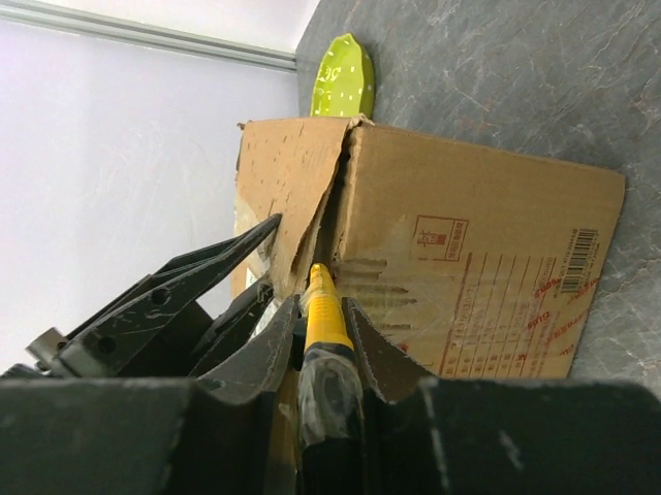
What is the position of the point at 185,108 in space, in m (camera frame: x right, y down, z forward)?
(-0.291, -0.285, 0.819)

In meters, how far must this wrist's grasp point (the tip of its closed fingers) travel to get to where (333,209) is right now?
0.053

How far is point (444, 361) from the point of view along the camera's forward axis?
0.741 ft

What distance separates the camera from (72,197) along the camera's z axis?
28.16 inches

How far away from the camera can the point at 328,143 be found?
18.1 cm

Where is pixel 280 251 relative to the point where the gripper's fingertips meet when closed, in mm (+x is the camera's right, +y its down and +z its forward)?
(-24, -19, 65)

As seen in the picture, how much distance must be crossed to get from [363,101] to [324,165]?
1.261ft

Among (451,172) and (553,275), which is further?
(553,275)

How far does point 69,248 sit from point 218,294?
272mm

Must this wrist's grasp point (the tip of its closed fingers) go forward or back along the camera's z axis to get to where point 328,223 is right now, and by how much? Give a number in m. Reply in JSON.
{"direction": "forward", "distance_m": 0.038}

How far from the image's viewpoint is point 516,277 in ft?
0.734

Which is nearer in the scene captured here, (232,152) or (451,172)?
(451,172)

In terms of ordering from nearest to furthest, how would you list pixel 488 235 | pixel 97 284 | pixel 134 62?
pixel 488 235
pixel 97 284
pixel 134 62

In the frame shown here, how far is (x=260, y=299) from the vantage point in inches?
8.59

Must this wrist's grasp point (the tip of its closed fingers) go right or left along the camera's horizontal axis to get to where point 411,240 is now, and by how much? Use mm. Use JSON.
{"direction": "right", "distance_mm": 41}

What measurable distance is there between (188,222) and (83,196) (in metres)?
0.186

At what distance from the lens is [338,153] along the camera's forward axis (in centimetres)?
17.3

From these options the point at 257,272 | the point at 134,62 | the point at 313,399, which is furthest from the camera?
the point at 134,62

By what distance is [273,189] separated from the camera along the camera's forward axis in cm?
26.5

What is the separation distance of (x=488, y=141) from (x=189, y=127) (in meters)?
0.647

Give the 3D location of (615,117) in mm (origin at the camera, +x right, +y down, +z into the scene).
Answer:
(178, -82, 249)

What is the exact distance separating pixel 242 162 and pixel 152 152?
0.496 m

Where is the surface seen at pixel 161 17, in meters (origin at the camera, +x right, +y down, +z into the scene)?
(-0.325, -0.451, 0.778)

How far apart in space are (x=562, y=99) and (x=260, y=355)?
29.2cm

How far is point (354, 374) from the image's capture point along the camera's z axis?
8.1 cm

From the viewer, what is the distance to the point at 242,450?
0.051 m

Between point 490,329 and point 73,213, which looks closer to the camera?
point 490,329
